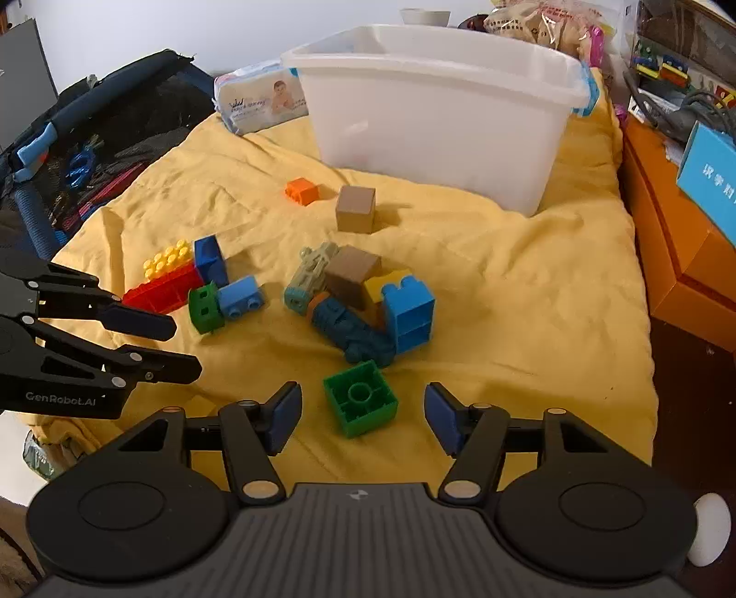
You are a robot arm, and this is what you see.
Could you figure out which of the tan cube at 355,208 and the yellow cloth at 529,295 is farther away? Format: JSON
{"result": "tan cube"}
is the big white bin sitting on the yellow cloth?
Yes, the white bin is on the yellow cloth.
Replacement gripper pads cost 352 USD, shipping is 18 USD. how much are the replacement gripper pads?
The replacement gripper pads cost 352 USD.
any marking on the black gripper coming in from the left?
It has white lettering that looks like GenRobot.AI.
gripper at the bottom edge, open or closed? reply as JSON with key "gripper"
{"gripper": "open"}
